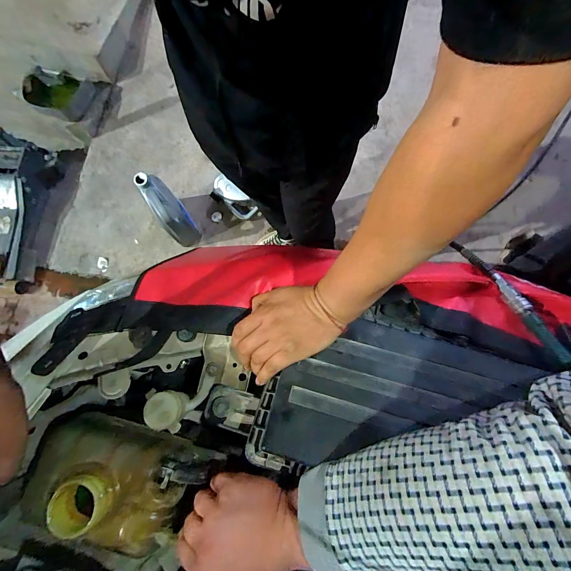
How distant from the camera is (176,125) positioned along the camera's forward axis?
4.496ft

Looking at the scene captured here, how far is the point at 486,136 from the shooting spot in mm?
154

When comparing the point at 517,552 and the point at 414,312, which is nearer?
the point at 517,552

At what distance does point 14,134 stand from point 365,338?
1.77 meters

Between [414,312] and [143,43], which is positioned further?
[143,43]

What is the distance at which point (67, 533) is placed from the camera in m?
0.29

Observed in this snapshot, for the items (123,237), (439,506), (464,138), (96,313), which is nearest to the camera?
(464,138)

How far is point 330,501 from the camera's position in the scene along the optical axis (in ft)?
0.81

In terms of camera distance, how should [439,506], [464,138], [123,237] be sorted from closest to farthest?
[464,138] < [439,506] < [123,237]

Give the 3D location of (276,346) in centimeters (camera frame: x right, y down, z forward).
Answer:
(-1.0, 7.2, 34.2)

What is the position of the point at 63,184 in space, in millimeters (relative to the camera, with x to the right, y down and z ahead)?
(-1051, -478, 1394)

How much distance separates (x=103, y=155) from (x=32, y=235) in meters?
0.48

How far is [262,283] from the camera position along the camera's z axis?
0.41m

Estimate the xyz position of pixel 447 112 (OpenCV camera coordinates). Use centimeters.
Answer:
(9.3, -9.9, 16.3)

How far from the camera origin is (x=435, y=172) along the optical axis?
0.18 m

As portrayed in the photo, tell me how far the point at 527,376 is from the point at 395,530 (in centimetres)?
27.3

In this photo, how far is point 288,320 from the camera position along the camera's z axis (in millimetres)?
346

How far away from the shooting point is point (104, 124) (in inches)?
54.65

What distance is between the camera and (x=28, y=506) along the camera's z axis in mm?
303

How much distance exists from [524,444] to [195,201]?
136.8 cm

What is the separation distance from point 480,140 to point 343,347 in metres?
0.26

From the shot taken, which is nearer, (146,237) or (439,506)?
(439,506)

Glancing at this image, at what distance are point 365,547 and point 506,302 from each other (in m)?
0.39
